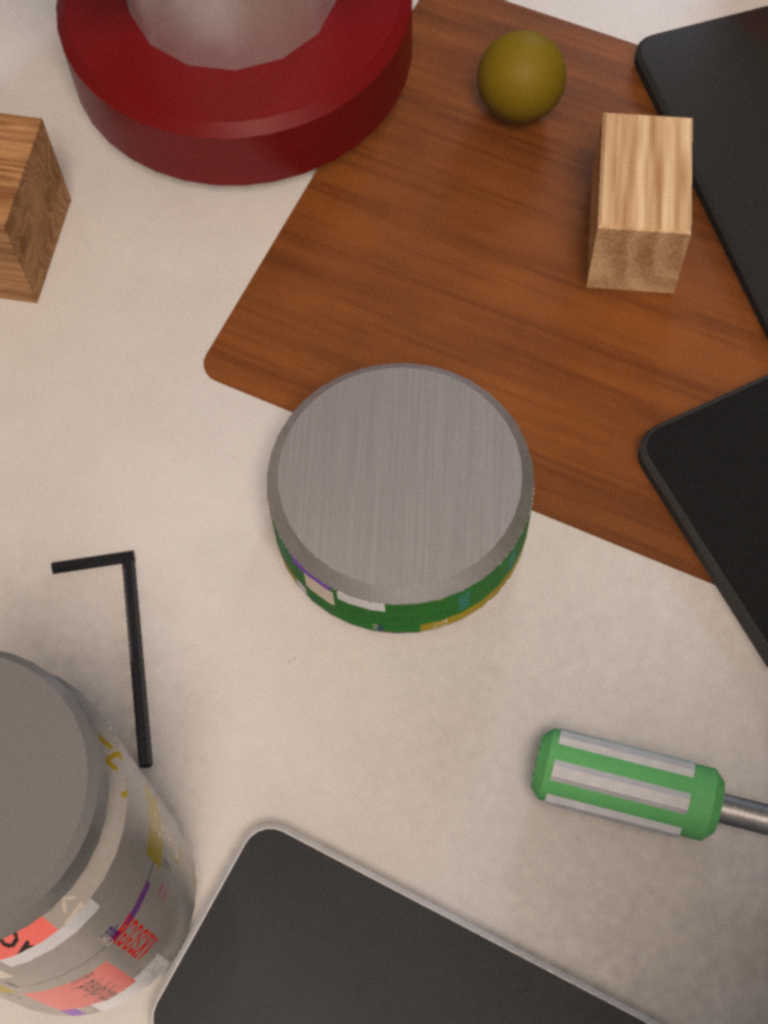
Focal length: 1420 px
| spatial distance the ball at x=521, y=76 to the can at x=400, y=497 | 0.18 m |
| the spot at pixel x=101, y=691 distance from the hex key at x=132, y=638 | 0.02 m |
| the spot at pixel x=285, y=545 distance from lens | 0.44 m |
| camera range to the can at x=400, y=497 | 0.44 m |
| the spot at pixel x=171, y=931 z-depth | 0.40 m |
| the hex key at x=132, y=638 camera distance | 0.46 m |
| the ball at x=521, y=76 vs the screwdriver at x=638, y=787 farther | The ball |
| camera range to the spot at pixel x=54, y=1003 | 0.38 m |
